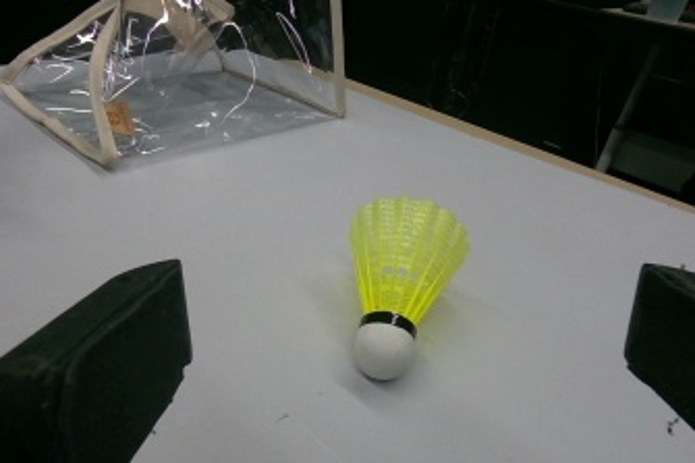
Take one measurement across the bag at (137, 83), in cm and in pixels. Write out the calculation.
True span ≈ 31.6 cm
Edge pixels: (1, 83), (343, 83)
Span in pixels = 343 - 1 = 342 px
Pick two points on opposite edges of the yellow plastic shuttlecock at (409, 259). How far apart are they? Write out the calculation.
True span ≈ 7.8 cm
Edge pixels: (409, 198), (409, 362)
Span in pixels = 362 - 198 = 164 px
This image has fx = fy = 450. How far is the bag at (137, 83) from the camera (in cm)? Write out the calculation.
Distance = focal length * true span / span in pixels = 450 * 31.6 / 342 = 41.6 cm
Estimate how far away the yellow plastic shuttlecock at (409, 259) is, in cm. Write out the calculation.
Distance = focal length * true span / span in pixels = 450 * 7.8 / 164 = 21.4 cm
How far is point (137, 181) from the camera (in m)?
0.320
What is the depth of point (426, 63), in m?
1.885
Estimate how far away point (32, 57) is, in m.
0.412
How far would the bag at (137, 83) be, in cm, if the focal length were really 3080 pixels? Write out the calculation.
Distance = focal length * true span / span in pixels = 3080 * 31.6 / 342 = 284.6 cm
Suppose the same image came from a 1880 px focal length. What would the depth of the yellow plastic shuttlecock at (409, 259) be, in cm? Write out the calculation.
Distance = focal length * true span / span in pixels = 1880 * 7.8 / 164 = 89.4 cm
